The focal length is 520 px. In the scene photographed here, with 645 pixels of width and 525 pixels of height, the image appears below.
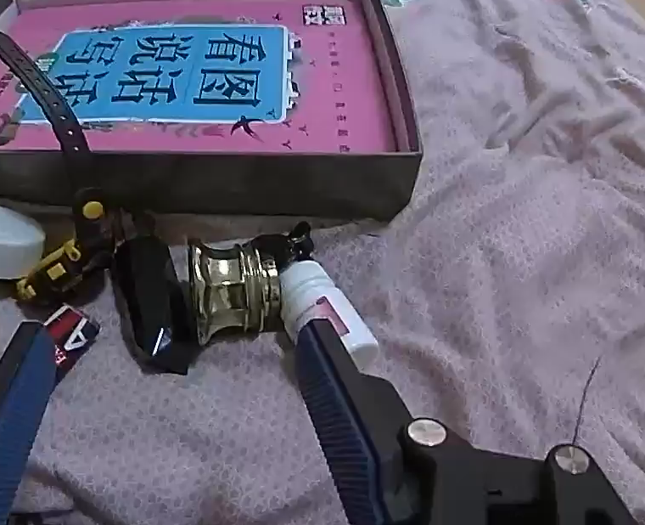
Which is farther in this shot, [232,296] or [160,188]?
[160,188]

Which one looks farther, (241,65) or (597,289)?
(241,65)

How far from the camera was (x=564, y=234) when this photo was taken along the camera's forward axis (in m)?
0.246

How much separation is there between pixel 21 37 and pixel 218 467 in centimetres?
35.1

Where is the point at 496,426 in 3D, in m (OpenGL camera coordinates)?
(0.071, -0.064, -0.190)

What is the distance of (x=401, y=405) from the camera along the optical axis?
9.8 centimetres

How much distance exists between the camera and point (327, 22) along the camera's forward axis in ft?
1.145

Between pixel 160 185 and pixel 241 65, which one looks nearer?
pixel 160 185

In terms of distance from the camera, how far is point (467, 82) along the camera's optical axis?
0.327 metres

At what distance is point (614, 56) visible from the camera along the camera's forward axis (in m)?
0.371

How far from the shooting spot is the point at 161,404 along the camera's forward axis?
0.604ft

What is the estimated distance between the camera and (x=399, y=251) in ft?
0.782

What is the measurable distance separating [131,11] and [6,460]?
37.5 cm

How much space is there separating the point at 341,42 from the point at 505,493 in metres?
0.313

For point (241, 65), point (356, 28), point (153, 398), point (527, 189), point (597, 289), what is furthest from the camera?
point (356, 28)

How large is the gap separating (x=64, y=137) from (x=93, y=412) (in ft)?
0.377

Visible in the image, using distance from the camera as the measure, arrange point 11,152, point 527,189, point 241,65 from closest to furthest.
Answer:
1. point 11,152
2. point 527,189
3. point 241,65

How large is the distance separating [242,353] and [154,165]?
0.295ft

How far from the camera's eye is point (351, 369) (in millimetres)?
107

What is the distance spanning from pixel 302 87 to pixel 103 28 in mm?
170

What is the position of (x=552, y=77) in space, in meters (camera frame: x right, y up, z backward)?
(0.169, 0.119, -0.326)

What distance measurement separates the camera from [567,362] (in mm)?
218

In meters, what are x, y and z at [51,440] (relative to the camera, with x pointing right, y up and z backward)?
(-0.097, -0.070, -0.169)
